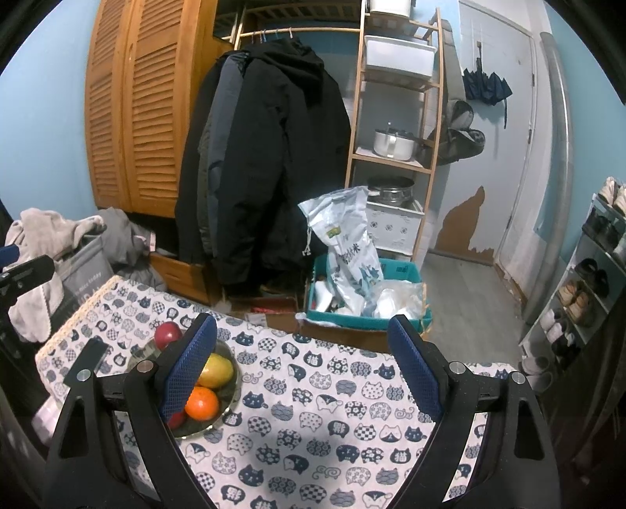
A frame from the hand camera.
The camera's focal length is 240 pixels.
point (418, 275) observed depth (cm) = 73.8
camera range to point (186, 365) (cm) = 7.6
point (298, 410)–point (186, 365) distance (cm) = 36.4
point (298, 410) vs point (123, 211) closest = point (298, 410)
